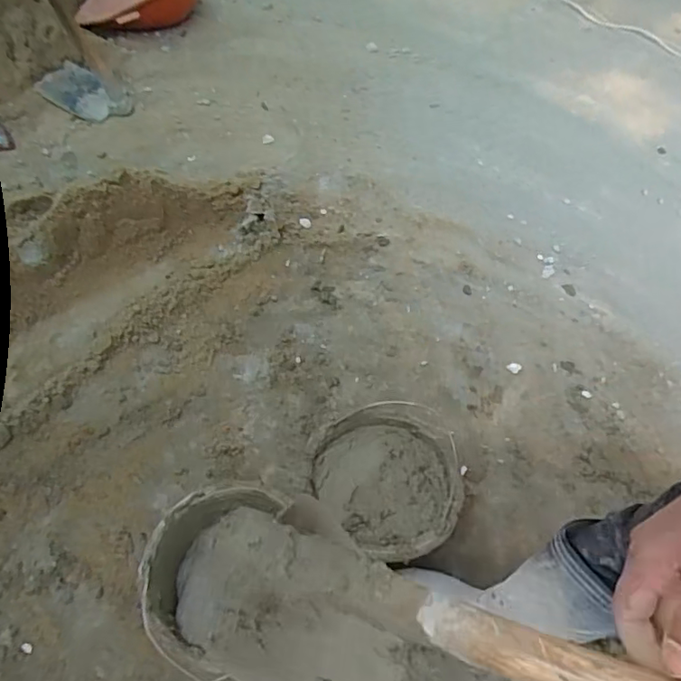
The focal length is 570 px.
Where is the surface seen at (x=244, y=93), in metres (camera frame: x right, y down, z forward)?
(-0.294, -0.756, 1.752)

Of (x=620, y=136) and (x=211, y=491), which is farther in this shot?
(x=620, y=136)

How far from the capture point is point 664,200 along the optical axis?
5.114 ft

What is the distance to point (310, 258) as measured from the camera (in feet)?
4.525

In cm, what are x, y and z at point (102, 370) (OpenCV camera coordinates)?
(-49.3, 6.3, 118.6)

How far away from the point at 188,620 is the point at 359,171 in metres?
1.197

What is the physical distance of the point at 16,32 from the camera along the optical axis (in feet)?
5.263

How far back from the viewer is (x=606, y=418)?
1165 mm

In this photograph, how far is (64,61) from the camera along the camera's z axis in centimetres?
169.7

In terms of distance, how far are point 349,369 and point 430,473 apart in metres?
0.355

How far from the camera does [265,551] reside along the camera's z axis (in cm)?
46.2

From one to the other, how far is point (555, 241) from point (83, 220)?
44.42 inches

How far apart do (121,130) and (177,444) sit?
101.4 cm

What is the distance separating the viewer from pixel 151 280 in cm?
136.1

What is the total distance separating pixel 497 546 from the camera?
1010mm

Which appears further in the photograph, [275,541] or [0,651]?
[0,651]

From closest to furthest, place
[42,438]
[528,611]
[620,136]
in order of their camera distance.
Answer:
[528,611]
[42,438]
[620,136]

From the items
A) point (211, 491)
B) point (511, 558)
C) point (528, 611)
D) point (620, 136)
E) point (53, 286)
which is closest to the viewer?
point (528, 611)

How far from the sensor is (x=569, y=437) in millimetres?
1138

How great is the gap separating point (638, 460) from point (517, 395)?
0.254 metres

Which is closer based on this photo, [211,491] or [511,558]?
[211,491]

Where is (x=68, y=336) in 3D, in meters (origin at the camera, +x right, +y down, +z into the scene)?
(-0.595, -0.009, 1.251)

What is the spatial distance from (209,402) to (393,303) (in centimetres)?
46.8
